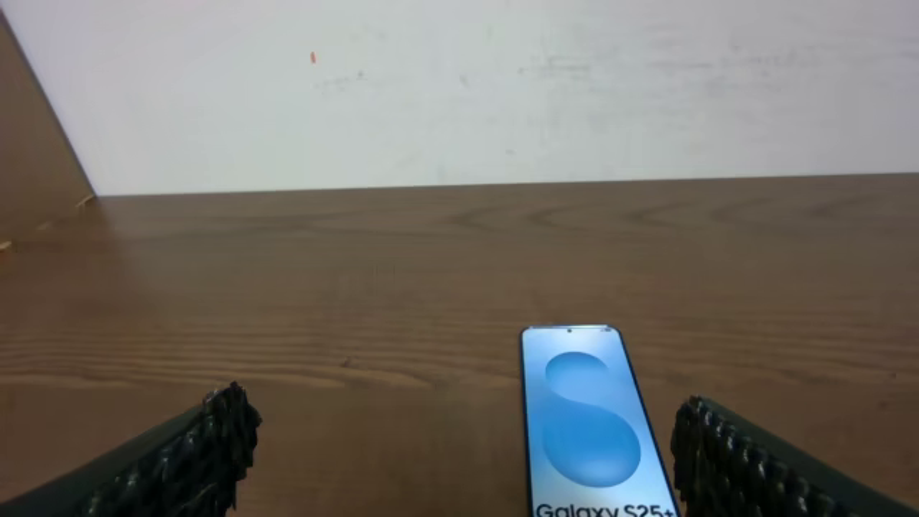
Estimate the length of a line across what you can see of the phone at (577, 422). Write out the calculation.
True span ≈ 7.2 cm
Edges: (526, 426), (646, 419)
Span in pixels = √((646 − 526)² + (426 − 419)²) = 120 px
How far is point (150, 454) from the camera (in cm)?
7.2
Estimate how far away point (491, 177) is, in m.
0.606
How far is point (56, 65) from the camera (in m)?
0.557
